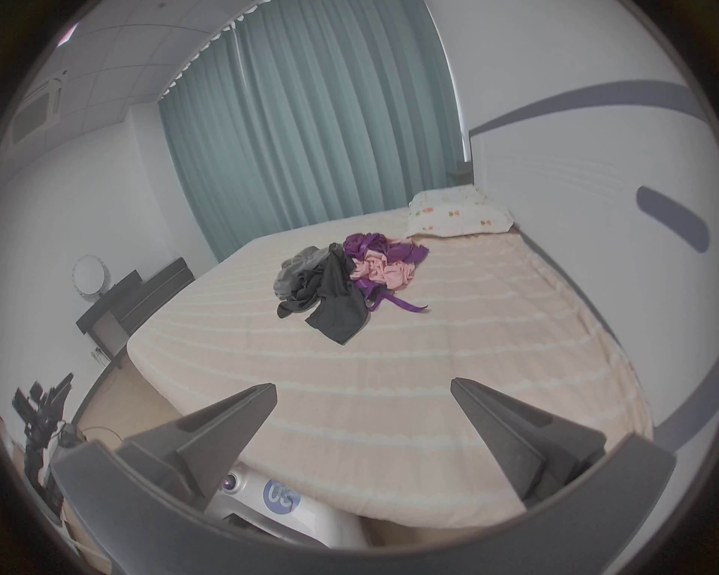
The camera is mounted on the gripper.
**Question:** Range to point [414, 128]? Answer in a sentence.
**Answer:** The camera is 121.6 cm from point [414, 128].

**Question:** What's the camera depth reading for point [361, 187]? Answer in a sentence.
**Answer:** That's 157.0 cm.

**Question:** dist point [361, 187] to point [298, 155]? Tell me briefly.
**Answer:** roughly 65.4 cm

**Question:** Depth of point [203, 350] from the viewer? Answer in a sentence.
**Answer:** The depth is 50.0 cm.

**Question:** how far away is point [298, 155] from the camera in this shot
Tell me briefly.
**Answer:** Around 150.1 cm.

**Question:** Work out how far point [372, 281] is from the camera's viewpoint. Tell me briefly.
**Answer:** Looks like 56.9 cm.

